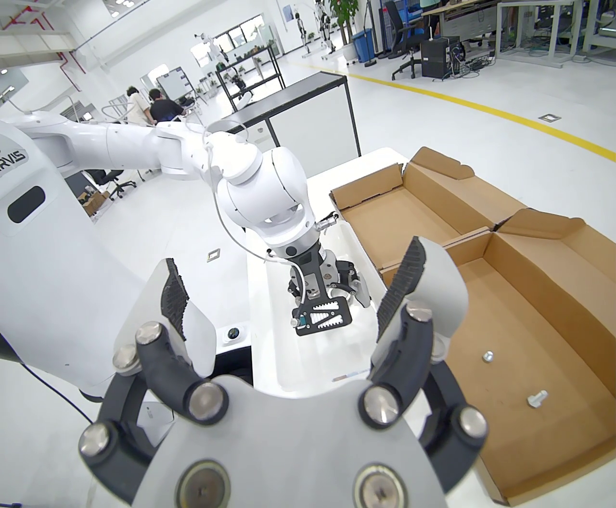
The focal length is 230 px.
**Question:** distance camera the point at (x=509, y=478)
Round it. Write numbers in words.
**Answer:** Nine inches.

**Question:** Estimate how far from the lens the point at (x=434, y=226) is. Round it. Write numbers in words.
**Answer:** Twenty-one inches.

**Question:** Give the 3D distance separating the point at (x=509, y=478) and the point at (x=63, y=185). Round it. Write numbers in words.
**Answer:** Twenty-nine inches.

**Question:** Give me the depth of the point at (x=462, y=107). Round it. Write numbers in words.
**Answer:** Eighty-seven inches.

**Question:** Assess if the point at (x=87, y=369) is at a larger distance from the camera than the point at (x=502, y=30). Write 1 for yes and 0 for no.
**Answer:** 0

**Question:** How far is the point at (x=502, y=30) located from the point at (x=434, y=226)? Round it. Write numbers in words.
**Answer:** One hundred seventy-three inches.

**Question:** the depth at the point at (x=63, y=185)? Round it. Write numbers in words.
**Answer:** Fourteen inches.

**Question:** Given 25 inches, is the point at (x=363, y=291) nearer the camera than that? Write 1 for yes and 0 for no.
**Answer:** 1

